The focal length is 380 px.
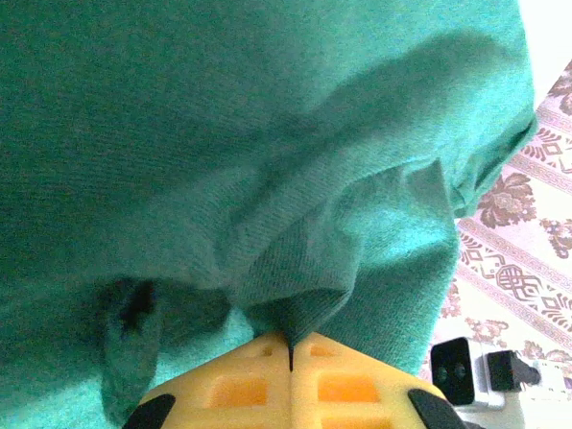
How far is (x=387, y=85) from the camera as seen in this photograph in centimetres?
9.9

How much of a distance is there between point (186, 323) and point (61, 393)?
0.087 ft

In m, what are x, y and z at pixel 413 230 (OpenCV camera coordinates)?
(0.042, 0.005, 0.123)

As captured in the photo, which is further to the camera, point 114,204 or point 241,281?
point 241,281

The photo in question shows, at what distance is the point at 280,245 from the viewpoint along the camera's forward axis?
0.282 ft

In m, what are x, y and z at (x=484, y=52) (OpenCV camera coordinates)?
(0.067, -0.055, 0.126)

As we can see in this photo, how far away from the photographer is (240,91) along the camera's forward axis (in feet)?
0.227

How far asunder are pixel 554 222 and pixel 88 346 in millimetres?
455

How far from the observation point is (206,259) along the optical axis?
7.4 centimetres

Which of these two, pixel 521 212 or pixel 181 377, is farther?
pixel 521 212

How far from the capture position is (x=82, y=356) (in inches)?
2.78

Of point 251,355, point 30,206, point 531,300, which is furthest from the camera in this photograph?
point 531,300

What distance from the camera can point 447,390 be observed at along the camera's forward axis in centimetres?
24.3

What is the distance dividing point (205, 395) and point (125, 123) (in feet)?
0.157

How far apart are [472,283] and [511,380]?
0.241 metres

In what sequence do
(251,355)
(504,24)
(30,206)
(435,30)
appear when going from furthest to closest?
(504,24), (435,30), (251,355), (30,206)

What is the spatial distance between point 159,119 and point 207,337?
54 mm

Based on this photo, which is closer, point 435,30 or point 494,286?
point 435,30

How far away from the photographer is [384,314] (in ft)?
0.381

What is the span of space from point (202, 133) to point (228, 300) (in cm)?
4.1

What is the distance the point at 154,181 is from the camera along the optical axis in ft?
0.212

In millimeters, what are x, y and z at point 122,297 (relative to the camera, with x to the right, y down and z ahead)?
(-30, 16, 69)

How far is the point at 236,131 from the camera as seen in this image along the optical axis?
2.86 inches
